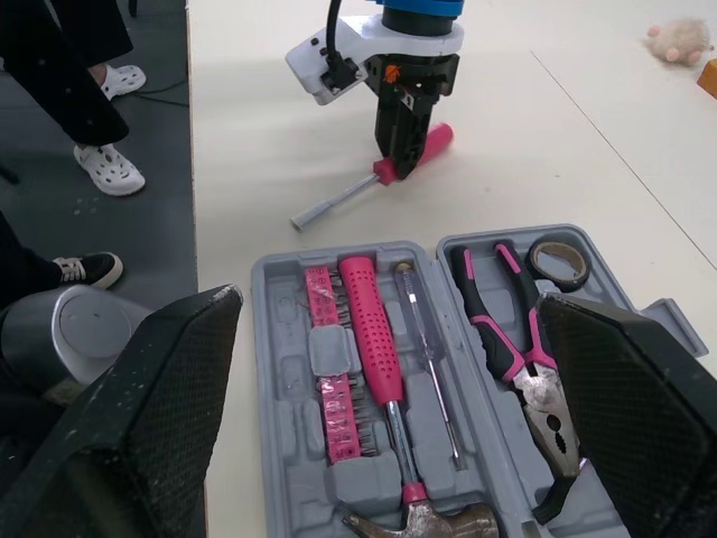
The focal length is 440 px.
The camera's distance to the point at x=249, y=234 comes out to 0.34 meters.
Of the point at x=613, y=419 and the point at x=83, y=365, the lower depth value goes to the point at x=613, y=419.
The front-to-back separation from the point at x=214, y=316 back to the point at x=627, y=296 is 0.23 meters.
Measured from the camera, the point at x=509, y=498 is 0.22 meters away.
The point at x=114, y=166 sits 1.25 meters from the camera.
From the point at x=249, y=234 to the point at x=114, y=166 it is 1.14 meters.
